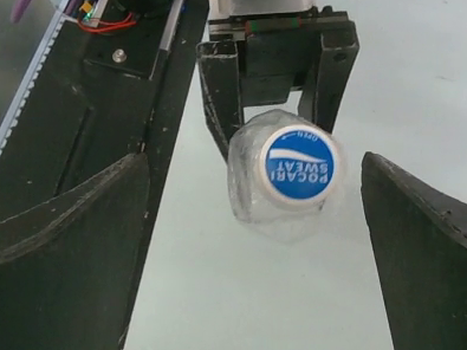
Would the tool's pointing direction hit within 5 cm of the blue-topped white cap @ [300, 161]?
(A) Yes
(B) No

A

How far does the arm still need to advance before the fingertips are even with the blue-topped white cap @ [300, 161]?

0.9 cm

